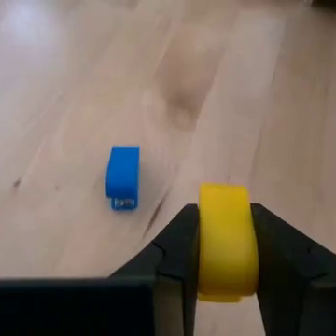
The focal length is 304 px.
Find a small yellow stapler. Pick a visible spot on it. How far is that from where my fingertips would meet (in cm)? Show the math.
Where the fingertips would meet: pixel (226, 219), depth ~ 10.9 cm
Small yellow stapler: pixel (226, 237), depth ~ 9.0 cm
Forward = object depth - fingertip depth = 9.0 - 10.9 = -1.9 cm
Right of the fingertips ~ -0.2 cm
Down from the fingertips ~ 0.2 cm
Straight-line distance = sqrt(forward**2 + right**2 + down**2) = sqrt((-1.9)**2 + (-0.2)**2 + 0.2**2) = 1.9 cm
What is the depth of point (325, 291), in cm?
5.4
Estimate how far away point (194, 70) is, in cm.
25.1
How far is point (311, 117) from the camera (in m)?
0.239
